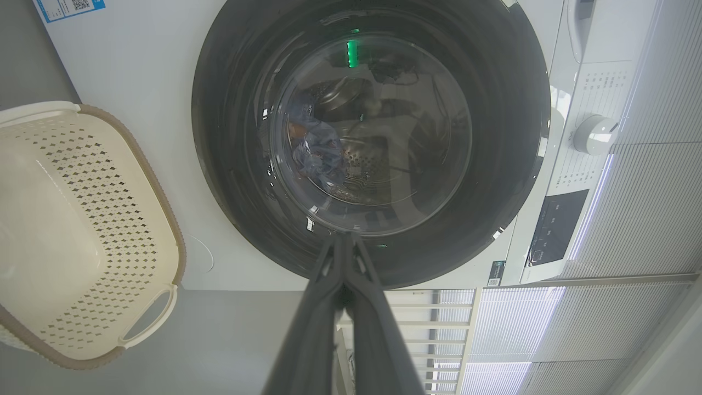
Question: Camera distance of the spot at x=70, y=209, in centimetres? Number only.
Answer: 39.5

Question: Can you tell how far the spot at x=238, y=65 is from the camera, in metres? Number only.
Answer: 0.328

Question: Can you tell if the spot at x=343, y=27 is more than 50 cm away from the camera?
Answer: No.

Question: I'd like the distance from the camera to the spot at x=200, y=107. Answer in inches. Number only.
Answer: 13.8

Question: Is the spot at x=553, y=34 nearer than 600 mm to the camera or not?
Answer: Yes.

